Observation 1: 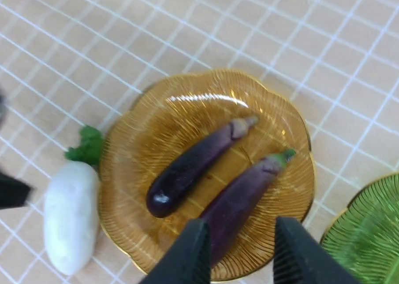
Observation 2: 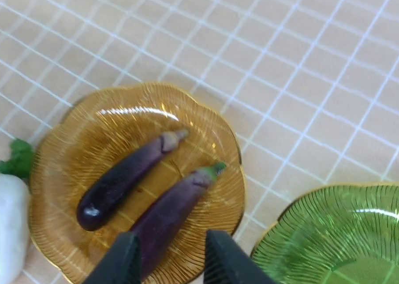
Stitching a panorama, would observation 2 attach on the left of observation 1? no
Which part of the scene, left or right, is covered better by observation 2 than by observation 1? right
